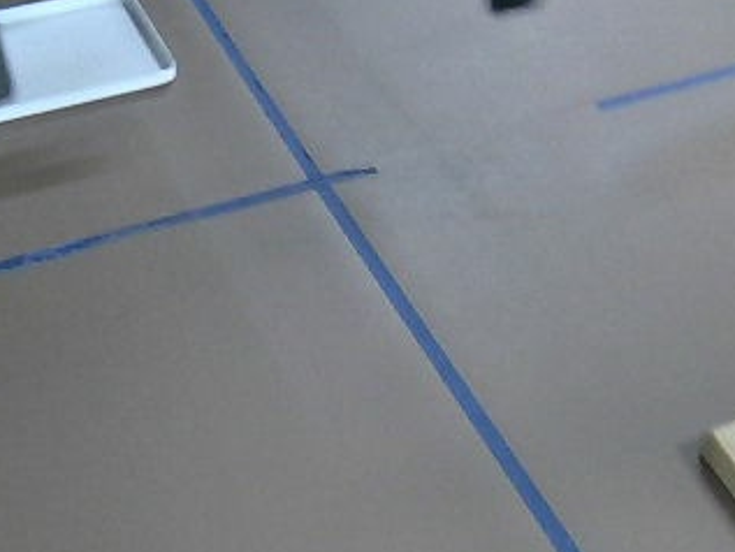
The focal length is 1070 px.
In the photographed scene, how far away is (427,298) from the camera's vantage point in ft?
1.970

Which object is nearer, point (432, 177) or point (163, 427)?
point (163, 427)

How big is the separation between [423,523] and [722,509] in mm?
146

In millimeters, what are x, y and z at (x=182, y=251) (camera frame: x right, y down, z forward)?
(-106, -14, 608)

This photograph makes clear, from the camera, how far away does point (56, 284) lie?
582 mm

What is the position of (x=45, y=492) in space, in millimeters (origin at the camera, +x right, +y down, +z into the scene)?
(-151, 102, 490)

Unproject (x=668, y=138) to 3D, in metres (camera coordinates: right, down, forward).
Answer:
(0.197, -0.090, 0.721)

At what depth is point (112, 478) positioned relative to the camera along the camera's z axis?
499mm

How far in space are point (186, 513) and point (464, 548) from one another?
0.426 feet

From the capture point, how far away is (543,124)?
71.9 centimetres

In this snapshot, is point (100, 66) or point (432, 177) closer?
point (432, 177)

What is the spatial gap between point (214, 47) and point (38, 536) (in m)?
0.391

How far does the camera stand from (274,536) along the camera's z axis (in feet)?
1.593

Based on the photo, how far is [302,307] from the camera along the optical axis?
23.12 inches

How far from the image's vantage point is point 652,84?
0.761 meters

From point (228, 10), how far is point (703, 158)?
1.129 feet

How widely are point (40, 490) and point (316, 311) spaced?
177 mm

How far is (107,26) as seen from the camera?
2.465ft

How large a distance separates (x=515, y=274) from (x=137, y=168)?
9.32 inches

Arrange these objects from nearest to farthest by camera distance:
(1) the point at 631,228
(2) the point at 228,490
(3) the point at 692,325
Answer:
1. (2) the point at 228,490
2. (3) the point at 692,325
3. (1) the point at 631,228

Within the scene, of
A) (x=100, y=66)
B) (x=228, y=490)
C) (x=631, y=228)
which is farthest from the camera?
(x=100, y=66)

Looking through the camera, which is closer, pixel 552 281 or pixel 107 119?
pixel 552 281

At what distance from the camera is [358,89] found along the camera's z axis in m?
0.728
